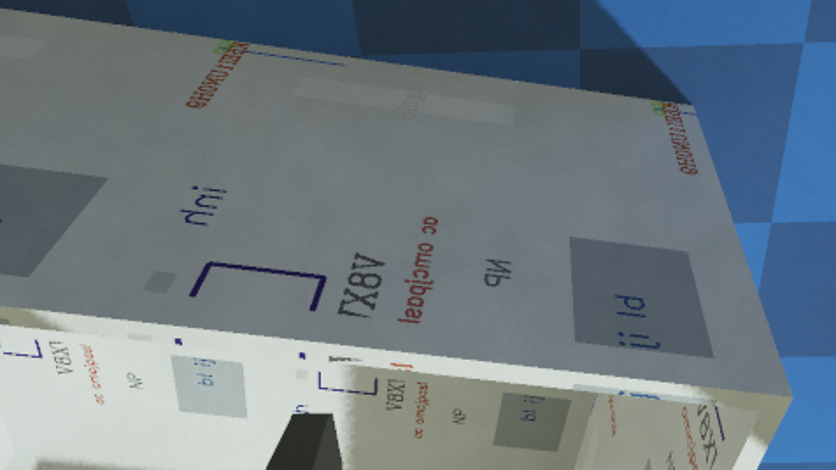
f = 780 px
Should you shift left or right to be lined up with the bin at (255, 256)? left
